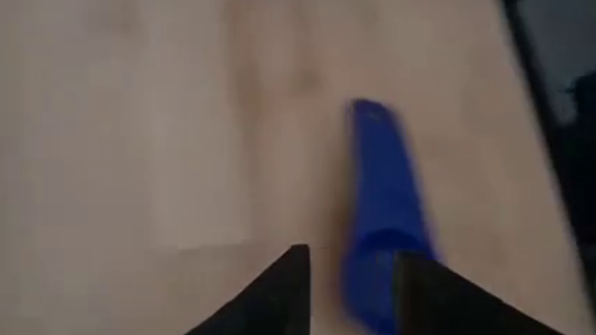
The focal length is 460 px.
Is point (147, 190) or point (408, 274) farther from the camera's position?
point (147, 190)

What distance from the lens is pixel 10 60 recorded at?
20.4cm

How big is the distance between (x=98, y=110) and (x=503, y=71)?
0.826 feet

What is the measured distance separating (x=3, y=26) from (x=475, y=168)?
0.825 ft

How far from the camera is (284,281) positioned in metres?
0.081

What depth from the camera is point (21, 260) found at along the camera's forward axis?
0.589 feet

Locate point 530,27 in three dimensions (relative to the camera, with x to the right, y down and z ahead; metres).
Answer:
(0.171, -0.102, 0.332)

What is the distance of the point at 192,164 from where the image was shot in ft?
0.704

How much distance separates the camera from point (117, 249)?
0.192 meters

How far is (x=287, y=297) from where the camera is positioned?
75mm

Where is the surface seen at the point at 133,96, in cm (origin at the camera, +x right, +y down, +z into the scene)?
(-7.6, -3.2, 21.6)

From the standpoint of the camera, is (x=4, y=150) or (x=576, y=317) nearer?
(x=4, y=150)

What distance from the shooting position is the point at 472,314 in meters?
0.068

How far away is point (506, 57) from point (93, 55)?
25.7cm

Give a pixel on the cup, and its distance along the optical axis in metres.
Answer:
(383, 194), 0.219 metres

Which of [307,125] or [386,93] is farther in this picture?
[386,93]

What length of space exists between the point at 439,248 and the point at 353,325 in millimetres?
67

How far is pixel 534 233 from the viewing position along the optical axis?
0.882ft
